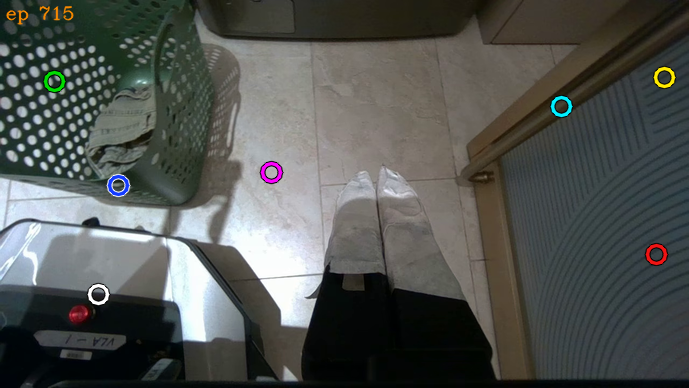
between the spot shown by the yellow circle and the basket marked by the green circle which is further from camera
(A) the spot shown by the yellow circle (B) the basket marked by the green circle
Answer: (B) the basket marked by the green circle
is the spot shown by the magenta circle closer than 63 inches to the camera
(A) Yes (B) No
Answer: (A) Yes
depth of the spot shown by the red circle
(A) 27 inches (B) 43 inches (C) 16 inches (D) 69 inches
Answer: (C) 16 inches
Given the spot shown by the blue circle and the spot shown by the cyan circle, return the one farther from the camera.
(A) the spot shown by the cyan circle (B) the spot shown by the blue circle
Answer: (B) the spot shown by the blue circle
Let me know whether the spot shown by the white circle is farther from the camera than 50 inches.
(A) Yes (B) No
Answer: (B) No
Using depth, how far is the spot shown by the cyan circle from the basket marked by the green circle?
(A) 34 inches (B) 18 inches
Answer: (A) 34 inches
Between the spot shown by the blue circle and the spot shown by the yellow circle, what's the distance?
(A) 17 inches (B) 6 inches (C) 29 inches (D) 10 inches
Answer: (C) 29 inches
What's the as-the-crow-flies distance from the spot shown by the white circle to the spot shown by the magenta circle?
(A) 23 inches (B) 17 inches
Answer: (B) 17 inches
